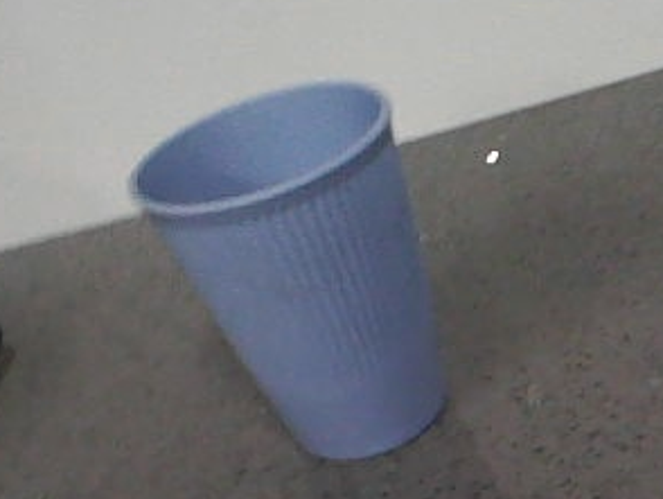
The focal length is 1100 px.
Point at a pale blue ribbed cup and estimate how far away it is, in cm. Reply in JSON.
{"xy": [280, 206], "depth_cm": 29.4}
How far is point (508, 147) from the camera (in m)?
0.528
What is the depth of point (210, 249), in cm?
30.5
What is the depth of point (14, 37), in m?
0.544
